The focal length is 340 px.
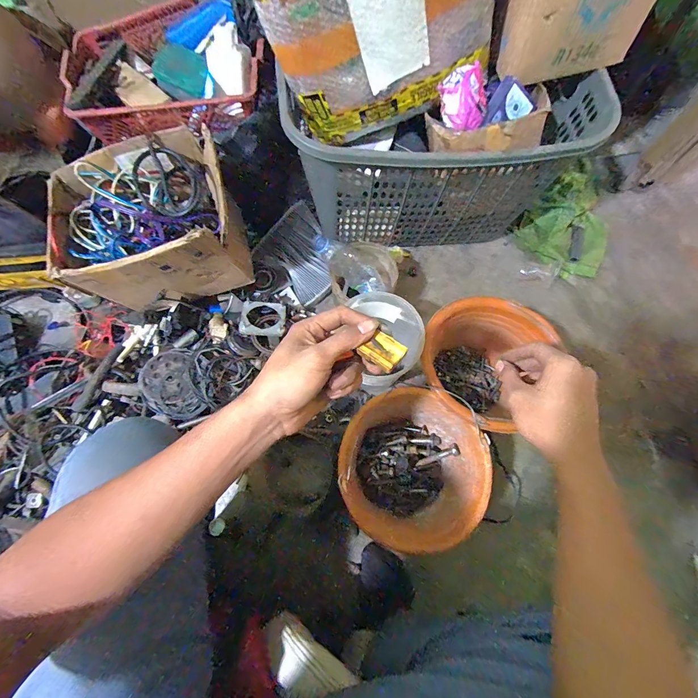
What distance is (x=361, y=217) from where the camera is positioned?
27.89 inches

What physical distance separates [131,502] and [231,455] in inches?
3.11

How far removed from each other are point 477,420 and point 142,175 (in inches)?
28.71

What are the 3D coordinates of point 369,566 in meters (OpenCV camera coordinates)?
(0.039, 0.418, 0.651)

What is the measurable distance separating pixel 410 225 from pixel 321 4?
392 millimetres

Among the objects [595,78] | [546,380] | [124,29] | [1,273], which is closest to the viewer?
[546,380]

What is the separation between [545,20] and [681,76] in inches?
28.03

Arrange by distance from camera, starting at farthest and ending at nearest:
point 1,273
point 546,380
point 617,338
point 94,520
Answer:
point 617,338 → point 1,273 → point 546,380 → point 94,520

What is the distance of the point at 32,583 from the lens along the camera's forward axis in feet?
0.79

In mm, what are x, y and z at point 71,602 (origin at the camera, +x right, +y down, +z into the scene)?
(-204, 186, 249)

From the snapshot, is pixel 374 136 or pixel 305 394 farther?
pixel 374 136

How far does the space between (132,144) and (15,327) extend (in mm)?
488

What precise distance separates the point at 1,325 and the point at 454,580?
1.07m

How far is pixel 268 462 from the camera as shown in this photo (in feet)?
2.35

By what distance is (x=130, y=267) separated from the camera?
0.56m

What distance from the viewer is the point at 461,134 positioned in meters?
0.58

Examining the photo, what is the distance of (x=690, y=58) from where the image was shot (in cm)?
84.7

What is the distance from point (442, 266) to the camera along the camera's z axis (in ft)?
3.08

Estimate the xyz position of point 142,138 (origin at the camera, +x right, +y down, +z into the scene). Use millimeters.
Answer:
(-373, -380, 611)

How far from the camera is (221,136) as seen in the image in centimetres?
64.0

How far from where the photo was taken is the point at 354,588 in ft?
2.09

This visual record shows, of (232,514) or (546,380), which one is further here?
(232,514)

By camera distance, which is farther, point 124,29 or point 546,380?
point 124,29
